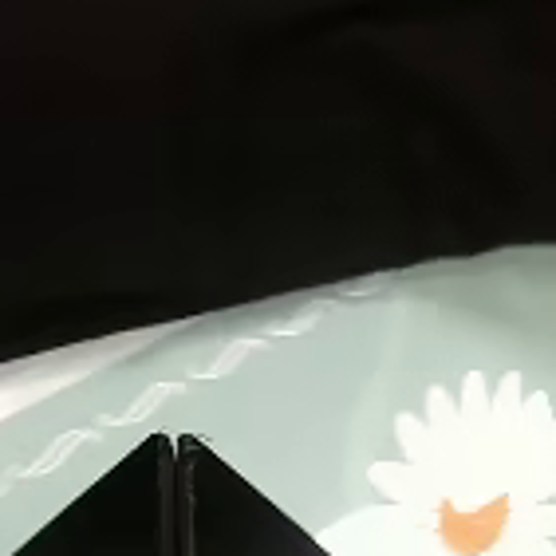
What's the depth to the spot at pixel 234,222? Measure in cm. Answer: 33.6 centimetres
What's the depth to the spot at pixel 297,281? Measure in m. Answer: 0.352 metres
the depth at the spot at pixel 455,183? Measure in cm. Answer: 39.3 centimetres
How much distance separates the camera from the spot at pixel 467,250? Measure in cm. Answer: 39.8 centimetres
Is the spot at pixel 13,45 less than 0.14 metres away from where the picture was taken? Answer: no
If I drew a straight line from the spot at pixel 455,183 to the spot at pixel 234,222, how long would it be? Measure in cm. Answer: 10.5 centimetres
